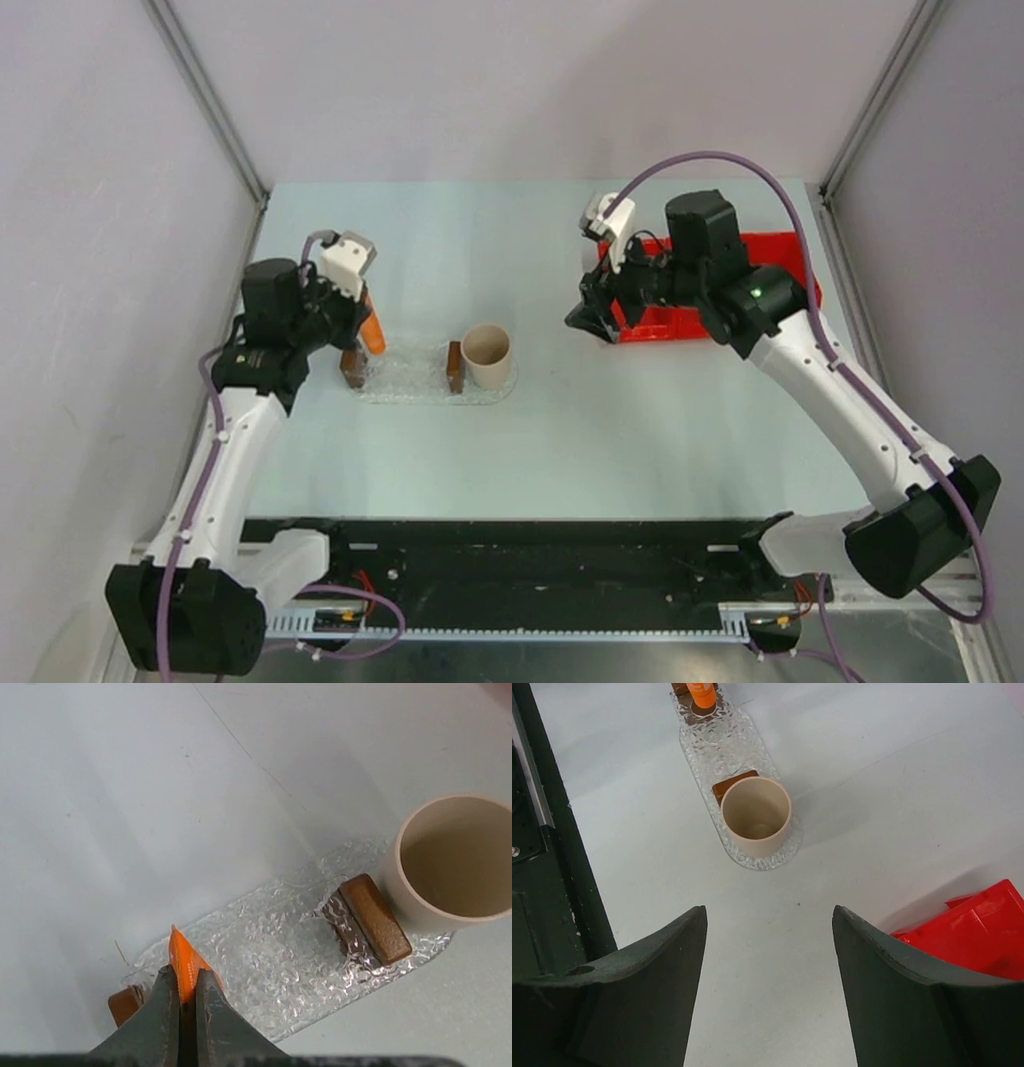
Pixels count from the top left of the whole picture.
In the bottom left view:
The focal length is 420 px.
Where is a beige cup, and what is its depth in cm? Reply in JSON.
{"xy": [465, 859], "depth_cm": 28.2}
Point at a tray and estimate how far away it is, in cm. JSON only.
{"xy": [278, 965], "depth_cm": 34.0}
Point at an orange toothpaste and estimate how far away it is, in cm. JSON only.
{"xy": [186, 960], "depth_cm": 13.1}
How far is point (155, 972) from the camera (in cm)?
35.4
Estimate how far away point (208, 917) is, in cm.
35.9
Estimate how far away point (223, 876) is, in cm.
36.6
